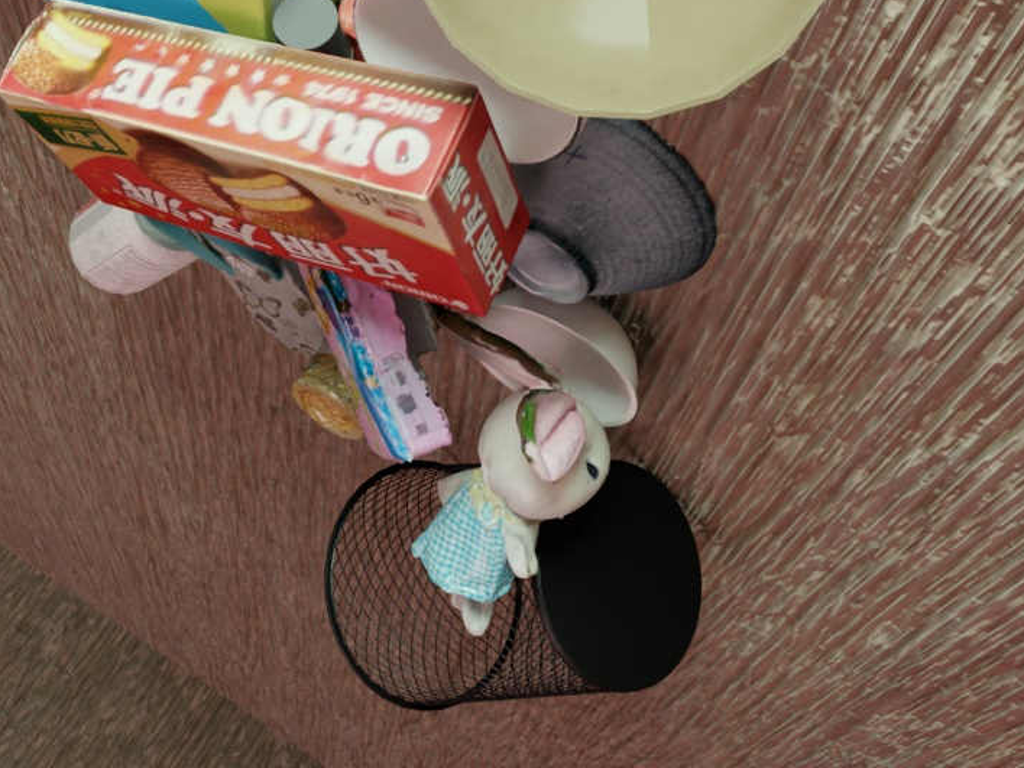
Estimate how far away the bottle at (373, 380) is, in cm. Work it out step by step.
Edges: (348, 280), (417, 458)
Actual span ≈ 12.2 cm
Apparent span = √((417 - 348)² + (458 - 280)²) = 191 px
Focal length ≈ 1330 px
Distance = focal length · actual span / apparent span = 1330 · 12.2 / 191 = 85.0 cm
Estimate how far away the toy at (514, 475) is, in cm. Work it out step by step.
Edges: (507, 341), (472, 636)
Actual span ≈ 17.2 cm
Apparent span = √((507 - 472)² + (636 - 341)²) = 297 px
Distance = focal length · actual span / apparent span = 1330 · 17.2 / 297 = 77.0 cm
